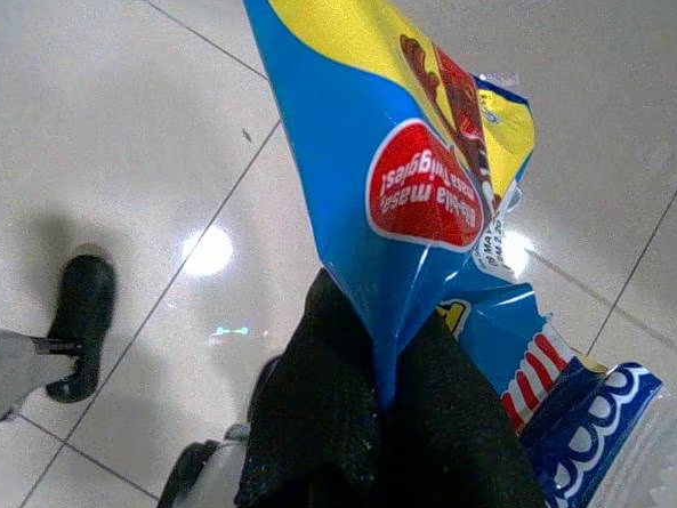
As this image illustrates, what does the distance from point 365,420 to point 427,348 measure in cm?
1.5

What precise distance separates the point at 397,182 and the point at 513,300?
6.2 centimetres

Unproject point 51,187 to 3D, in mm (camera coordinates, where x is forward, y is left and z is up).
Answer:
(609, 382, 88)

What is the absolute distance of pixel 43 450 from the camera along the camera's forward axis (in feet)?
1.954

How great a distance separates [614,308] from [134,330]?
27.81 inches

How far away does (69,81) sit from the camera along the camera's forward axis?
0.619 meters

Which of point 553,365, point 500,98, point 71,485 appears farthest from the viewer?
point 71,485

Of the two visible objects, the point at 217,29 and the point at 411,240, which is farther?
the point at 217,29

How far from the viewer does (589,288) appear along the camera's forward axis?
0.714 m

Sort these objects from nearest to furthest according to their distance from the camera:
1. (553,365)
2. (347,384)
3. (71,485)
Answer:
(347,384), (553,365), (71,485)

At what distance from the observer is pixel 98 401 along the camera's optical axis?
605 millimetres

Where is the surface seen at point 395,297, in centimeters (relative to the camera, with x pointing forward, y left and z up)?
(6.5, -0.8, -0.6)

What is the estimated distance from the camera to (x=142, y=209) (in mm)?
620

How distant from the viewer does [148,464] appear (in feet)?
1.989

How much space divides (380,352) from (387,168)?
2.8cm

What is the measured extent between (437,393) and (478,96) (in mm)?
104

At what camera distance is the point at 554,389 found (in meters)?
0.113

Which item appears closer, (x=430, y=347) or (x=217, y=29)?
(x=430, y=347)

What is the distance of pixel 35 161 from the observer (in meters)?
0.608

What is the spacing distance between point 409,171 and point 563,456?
0.081m

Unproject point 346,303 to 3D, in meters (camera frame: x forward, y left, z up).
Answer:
(0.073, -0.001, -0.008)

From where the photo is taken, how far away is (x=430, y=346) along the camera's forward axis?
0.219 ft

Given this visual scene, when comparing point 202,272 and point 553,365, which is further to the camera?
point 202,272
